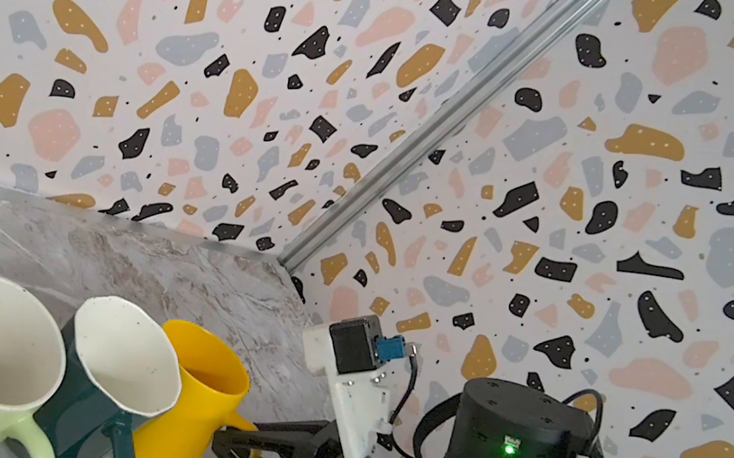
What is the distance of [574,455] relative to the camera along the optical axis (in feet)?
1.092

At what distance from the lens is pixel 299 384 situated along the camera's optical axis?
71.6 cm

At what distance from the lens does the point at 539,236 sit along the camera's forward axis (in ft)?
2.766

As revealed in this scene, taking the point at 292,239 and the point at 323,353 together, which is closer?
the point at 323,353

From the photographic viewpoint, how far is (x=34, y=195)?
53.9cm

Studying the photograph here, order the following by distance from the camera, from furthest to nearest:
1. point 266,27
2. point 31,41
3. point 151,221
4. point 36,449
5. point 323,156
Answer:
1. point 323,156
2. point 151,221
3. point 266,27
4. point 31,41
5. point 36,449

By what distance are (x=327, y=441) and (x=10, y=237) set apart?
0.325 m

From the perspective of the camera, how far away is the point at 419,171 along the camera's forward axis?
916 millimetres

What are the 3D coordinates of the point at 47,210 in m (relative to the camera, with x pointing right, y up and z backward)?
(-0.324, 0.020, -0.517)

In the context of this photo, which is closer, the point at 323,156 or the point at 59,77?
the point at 59,77

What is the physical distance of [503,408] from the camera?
1.122 feet

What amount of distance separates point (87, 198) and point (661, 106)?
0.694 meters

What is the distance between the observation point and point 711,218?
784 millimetres

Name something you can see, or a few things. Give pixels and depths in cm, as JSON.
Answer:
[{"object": "yellow mug", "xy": [200, 400], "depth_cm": 38.0}]

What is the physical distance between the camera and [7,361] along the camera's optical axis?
0.972 feet

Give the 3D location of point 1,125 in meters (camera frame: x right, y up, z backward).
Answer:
(-0.335, 0.093, -0.460)

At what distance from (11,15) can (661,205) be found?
2.430 ft

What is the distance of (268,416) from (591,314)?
425 mm
